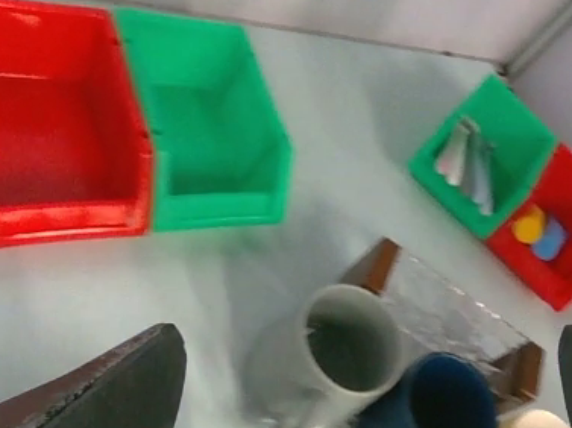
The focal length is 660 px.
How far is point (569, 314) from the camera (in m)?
0.80
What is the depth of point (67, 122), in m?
0.54
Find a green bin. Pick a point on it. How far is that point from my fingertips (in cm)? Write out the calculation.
Where the fingertips would meet: pixel (369, 341), depth: about 14.9 cm
Green bin: pixel (217, 131), depth: about 62.5 cm
Forward = object depth - fingertip depth = 62.5 - 14.9 = 47.6 cm
Right of the fingertips: about -15.0 cm
Down from the fingertips: about -14.0 cm
Total distance = sqrt(forward^2 + right^2 + down^2) = sqrt(47.6^2 + (-15.0)^2 + (-14.0)^2) = 51.8 cm
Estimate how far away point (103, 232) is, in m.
0.49
